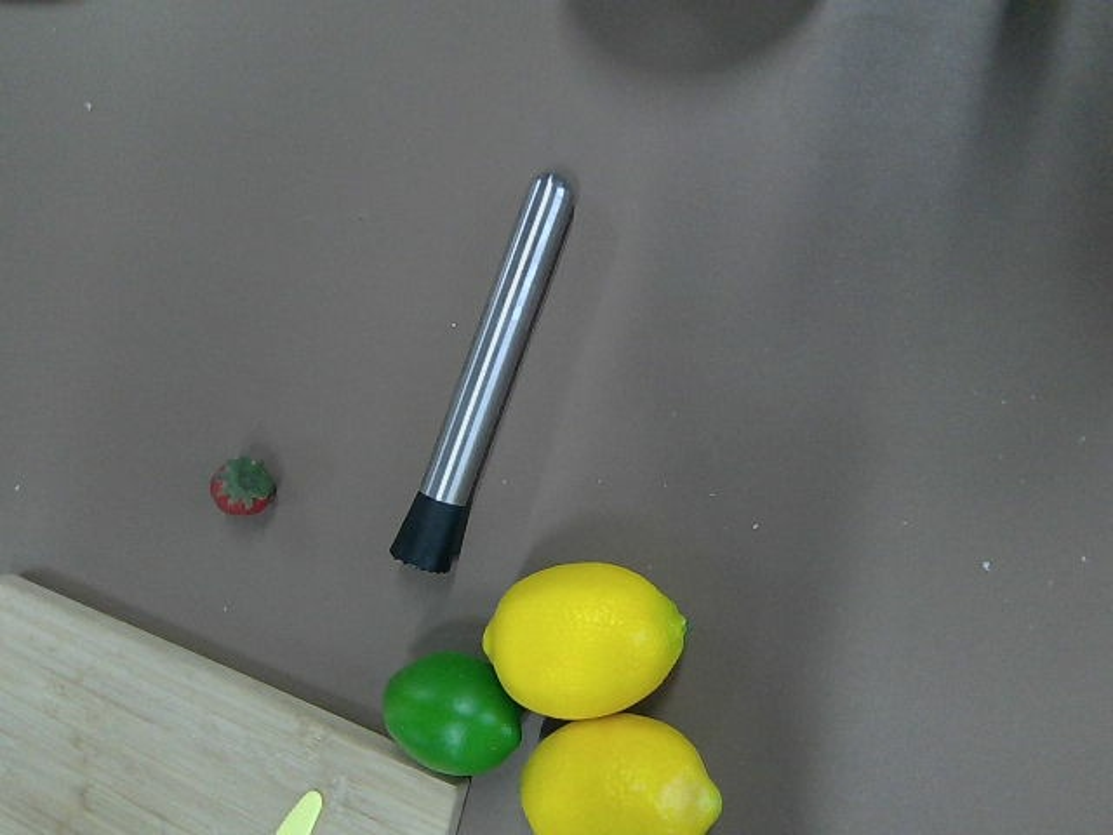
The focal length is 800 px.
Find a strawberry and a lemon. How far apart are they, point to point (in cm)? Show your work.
Strawberry: at (240, 487), depth ~ 43.2 cm
Lemon: at (581, 639), depth ~ 33.8 cm
Gap across the image ~ 18.8 cm
Depth gap = 43.2 - 33.8 = 9.4 cm
Distance = sqrt(gap across the image**2 + depth gap**2) = sqrt(18.8**2 + 9.4**2) = 21.0 cm
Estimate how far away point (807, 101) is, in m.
0.380
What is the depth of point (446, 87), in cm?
43.8
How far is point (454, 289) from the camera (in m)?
0.427
